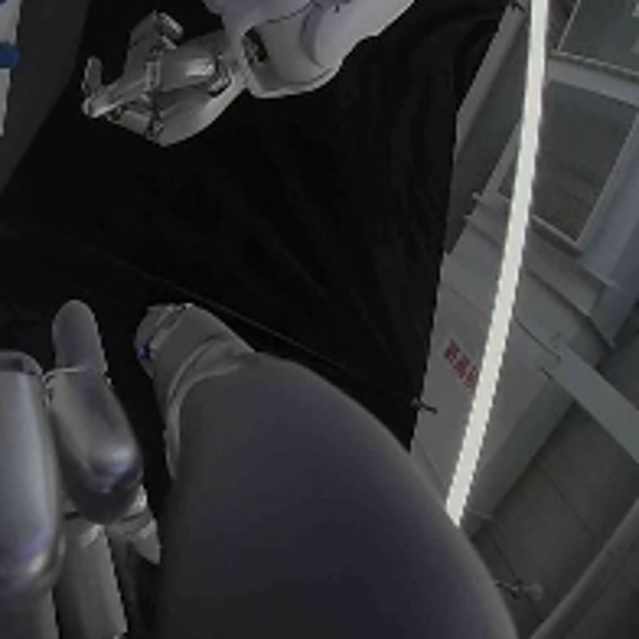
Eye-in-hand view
I'm trying to tell which is farther from the camera, pixel (x=598, y=340) or pixel (x=11, y=30). Pixel (x=598, y=340).
From the camera, how far is pixel (x=458, y=268)? 2.7 metres.
what is distance of pixel (x=1, y=112) to the camera 0.3 metres.
